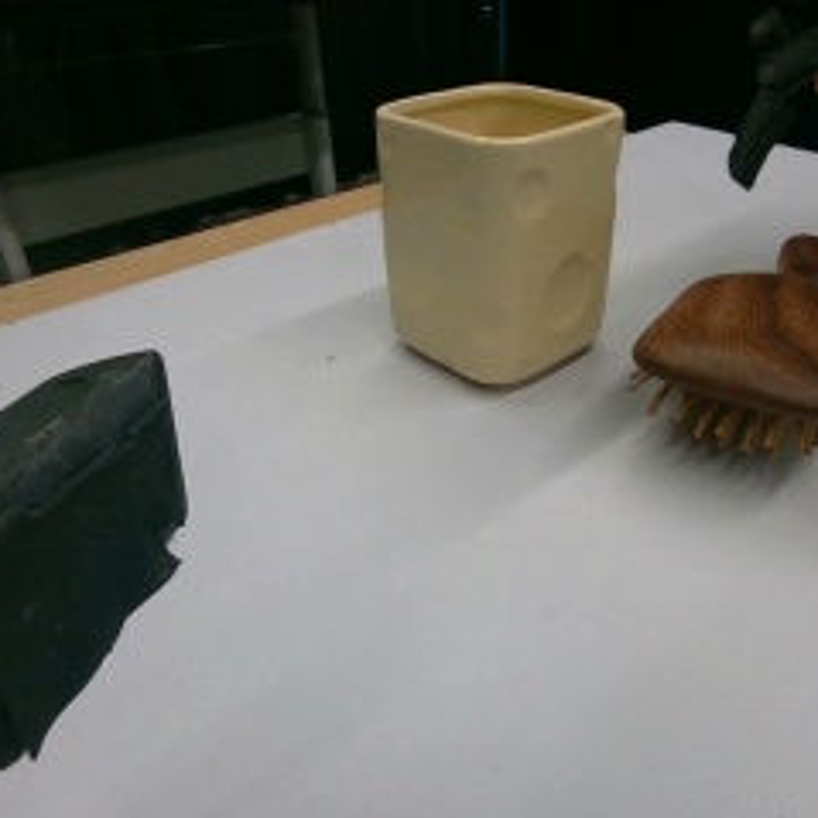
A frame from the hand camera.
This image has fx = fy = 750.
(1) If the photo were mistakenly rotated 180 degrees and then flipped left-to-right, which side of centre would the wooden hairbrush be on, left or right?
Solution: right
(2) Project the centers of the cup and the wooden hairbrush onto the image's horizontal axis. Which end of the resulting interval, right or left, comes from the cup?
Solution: left
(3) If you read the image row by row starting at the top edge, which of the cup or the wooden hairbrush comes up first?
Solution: the cup
